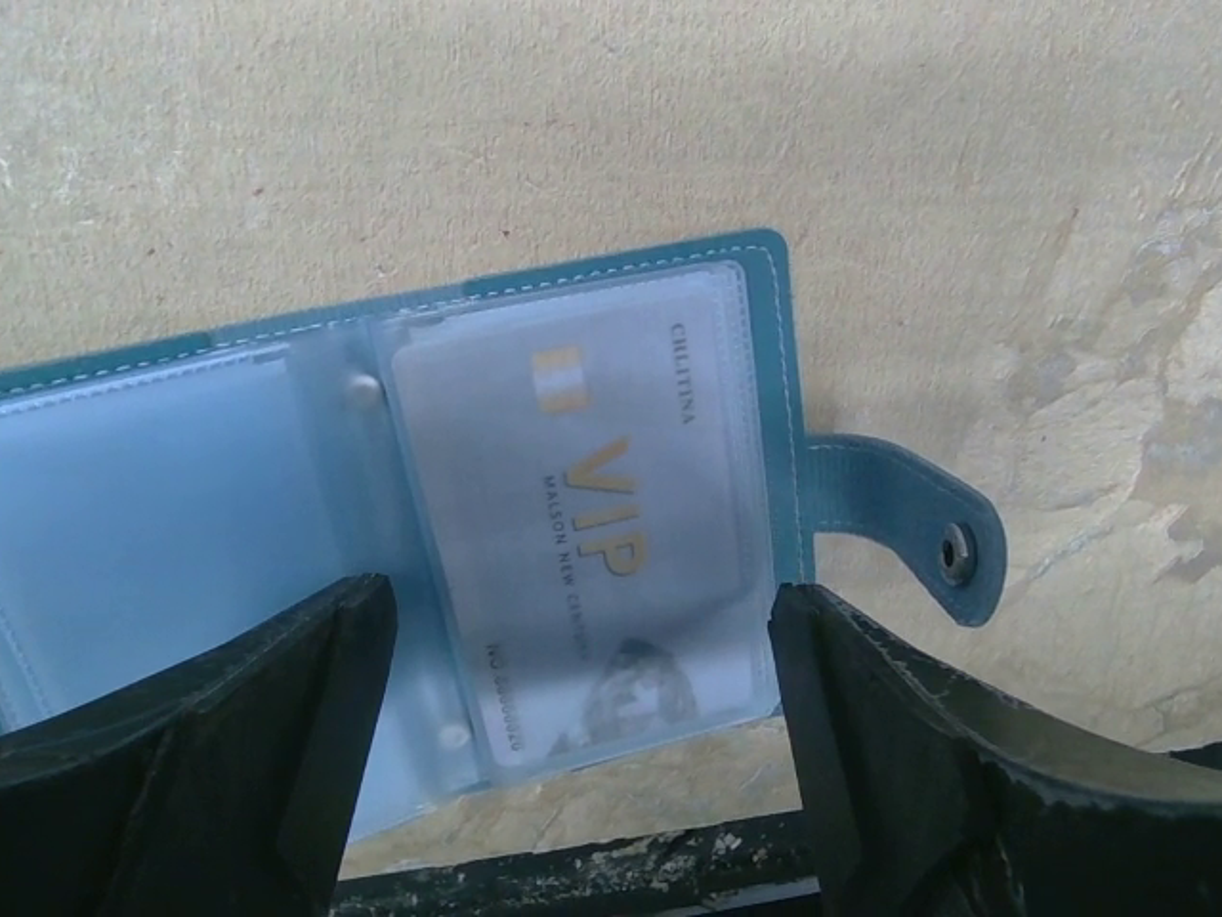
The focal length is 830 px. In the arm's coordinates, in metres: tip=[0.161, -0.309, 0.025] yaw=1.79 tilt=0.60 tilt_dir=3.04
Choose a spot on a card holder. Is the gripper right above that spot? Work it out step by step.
Card holder: at (514, 440)
Spot straight below the gripper: (577, 584)
Offset right in the picture: about -0.011 m
Offset up in the picture: about 0.028 m
Picture right, in the arm's axes = (cos(yaw), sin(yaw)) = (cos(1.79), sin(1.79)) = (-0.217, 0.976)
Picture up, in the arm's axes = (-sin(yaw), cos(yaw)) = (-0.976, -0.217)
Move = offset right * picture right + offset up * picture up = -0.011 * (-0.217, 0.976) + 0.028 * (-0.976, -0.217) = (-0.025, -0.017) m
Target = tip + move = (0.161, -0.309) + (-0.025, -0.017) = (0.136, -0.326) m
Distance to move = sqrt((-0.025)^2 + (-0.017)^2) = 0.030 m
Lined up (within 0.02 m)? 0.030 >= 0.02, so no
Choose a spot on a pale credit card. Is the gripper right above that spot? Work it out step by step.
Pale credit card: at (575, 392)
Spot straight below the gripper: (577, 584)
Offset right in the picture: about -0.001 m
Offset up in the picture: about 0.037 m
Picture right, in the arm's axes = (cos(yaw), sin(yaw)) = (cos(1.79), sin(1.79)) = (-0.217, 0.976)
Picture up, in the arm's axes = (-sin(yaw), cos(yaw)) = (-0.976, -0.217)
Move = offset right * picture right + offset up * picture up = -0.001 * (-0.217, 0.976) + 0.037 * (-0.976, -0.217) = (-0.036, -0.009) m
Target = tip + move = (0.161, -0.309) + (-0.036, -0.009) = (0.125, -0.318) m
Distance to move = sqrt((-0.036)^2 + (-0.009)^2) = 0.037 m
Lined up (within 0.02 m)? 0.037 >= 0.02, so no
